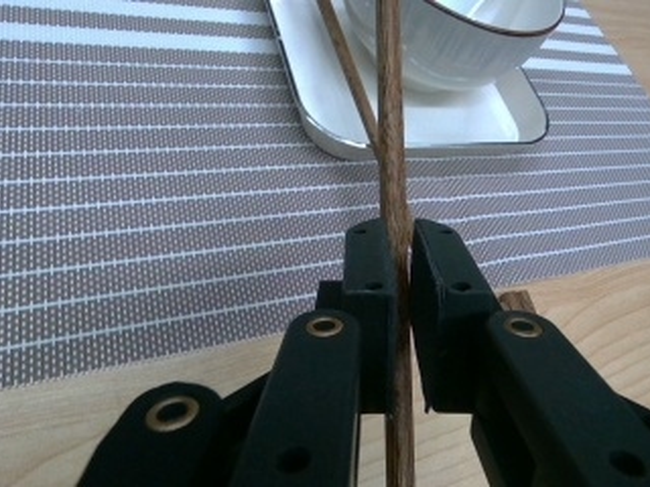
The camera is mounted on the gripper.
The depth of the thin brown wooden chopstick seen at x=393, y=153 is 10.9 cm.
Between the white oblong tray seen at x=456, y=126 and the point at x=352, y=173, the distance is 7.6 cm.
Along the camera's viewing axis, the white oblong tray seen at x=456, y=126 is 24.5 cm out.
The camera's distance to the point at x=214, y=228 is greater than its distance to the point at x=55, y=356 by 3.5 cm.
Seen from the camera, of the point at x=7, y=234 and the point at x=604, y=291 the further one is the point at x=604, y=291.
